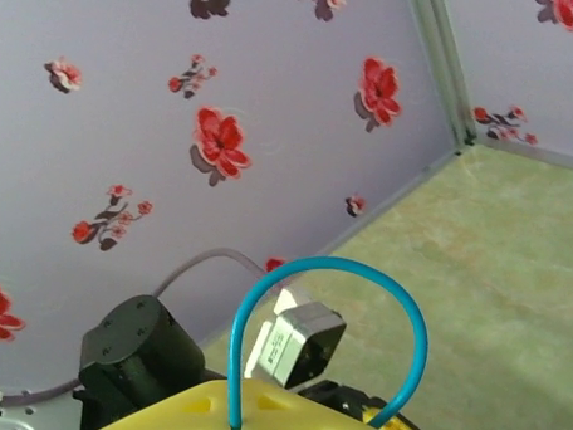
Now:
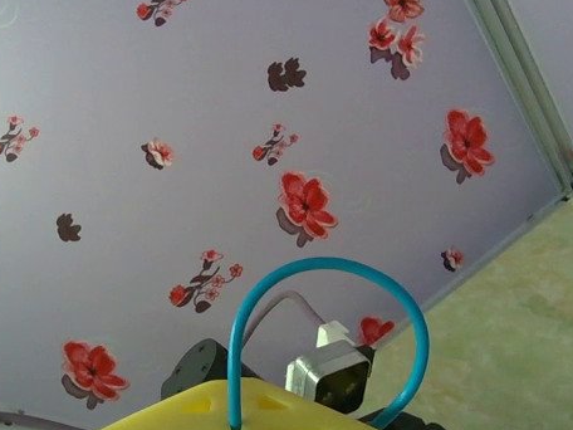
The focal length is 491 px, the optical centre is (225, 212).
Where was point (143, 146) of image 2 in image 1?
[47, 65]
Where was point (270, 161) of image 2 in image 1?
[187, 94]
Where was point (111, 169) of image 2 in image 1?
[8, 88]
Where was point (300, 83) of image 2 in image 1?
[223, 12]
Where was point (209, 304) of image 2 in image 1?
[115, 242]
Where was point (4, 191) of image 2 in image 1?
out of view
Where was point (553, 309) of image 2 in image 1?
[443, 254]
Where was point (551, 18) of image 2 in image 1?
out of view
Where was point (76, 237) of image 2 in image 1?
out of view
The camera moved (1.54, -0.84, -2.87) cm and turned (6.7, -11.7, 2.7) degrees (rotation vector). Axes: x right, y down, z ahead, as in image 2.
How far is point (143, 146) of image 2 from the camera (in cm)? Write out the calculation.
Same point in image 1: (47, 65)
Lens distortion: small
With the camera's turn undone = (47, 65) rotated by (-6.7, 11.7, -2.7) degrees = (152, 137)
Disparity in x = 152 − 143 = 9 px, too small to triangulate
Depth by eye ≈ 67.2 cm
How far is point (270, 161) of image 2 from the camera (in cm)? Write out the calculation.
Same point in image 1: (187, 94)
Lens distortion: small
With the camera's turn undone = (187, 94) rotated by (-6.7, 11.7, -2.7) degrees = (283, 153)
Disparity in x = 283 − 270 = 13 px
Pixels from centre = 283 − 225 = 58 px
Depth = (focal length × move right − pixels from centre × move ahead) ÷ disparity = (491 × 1.54 − 58 × (-2.87)) ÷ 13 = (756.14 − (-166.46)) ÷ 13 = 922.6 ÷ 13 = 71.0 cm
